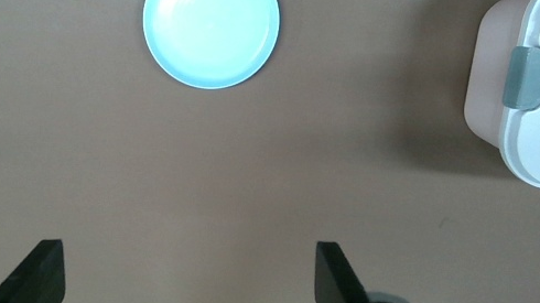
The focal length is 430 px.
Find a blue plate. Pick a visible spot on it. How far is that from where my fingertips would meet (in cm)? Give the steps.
Where the fingertips would meet: at (189, 265), depth ~ 16.4 cm
Blue plate: at (211, 6), depth ~ 58.5 cm
Forward = object depth - fingertip depth = 58.5 - 16.4 = 42.1 cm
Right of the fingertips ~ 0.3 cm
Down from the fingertips ~ -19.6 cm
Distance = sqrt(forward**2 + right**2 + down**2) = sqrt(42.1**2 + 0.3**2 + (-19.6)**2) = 46.4 cm
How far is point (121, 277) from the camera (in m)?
0.68
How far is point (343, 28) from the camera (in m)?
0.59
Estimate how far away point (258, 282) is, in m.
0.67
